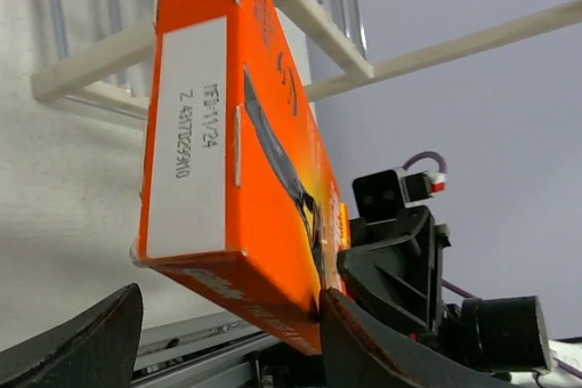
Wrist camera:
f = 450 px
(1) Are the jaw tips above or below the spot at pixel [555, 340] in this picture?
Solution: The jaw tips appear above the spot at pixel [555, 340] in the picture.
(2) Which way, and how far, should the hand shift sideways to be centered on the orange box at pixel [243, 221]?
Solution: 0.2 inches right or so.
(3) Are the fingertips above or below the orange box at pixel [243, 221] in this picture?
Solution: The fingertips appear below the orange box at pixel [243, 221] in the picture.
